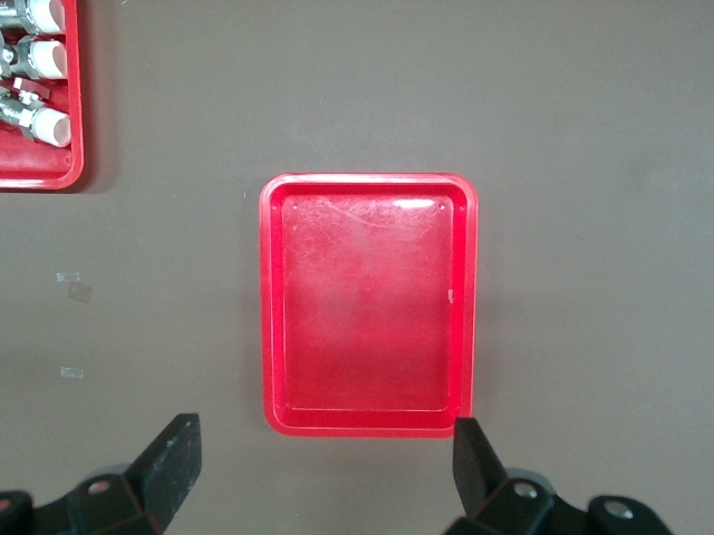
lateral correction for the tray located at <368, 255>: right
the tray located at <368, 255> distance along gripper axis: 39.8 cm
